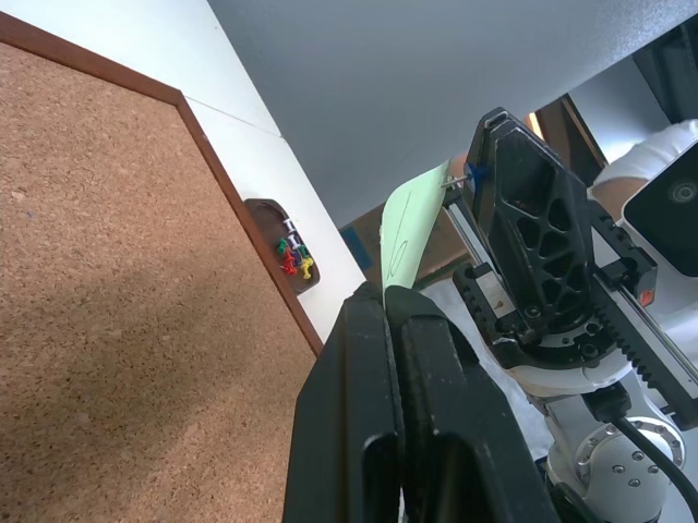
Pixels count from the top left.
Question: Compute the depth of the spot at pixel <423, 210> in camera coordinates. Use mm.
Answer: The camera is 133mm from the spot at pixel <423, 210>.

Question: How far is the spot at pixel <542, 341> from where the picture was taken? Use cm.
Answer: The depth is 15.8cm.

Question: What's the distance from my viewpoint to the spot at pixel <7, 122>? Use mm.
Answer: Looks like 169mm.

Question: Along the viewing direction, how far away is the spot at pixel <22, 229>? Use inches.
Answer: That's 5.9in.

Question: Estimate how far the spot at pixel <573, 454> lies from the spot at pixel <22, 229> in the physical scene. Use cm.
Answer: Approximately 26.3cm.

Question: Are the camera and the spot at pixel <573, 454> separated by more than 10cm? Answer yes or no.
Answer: yes

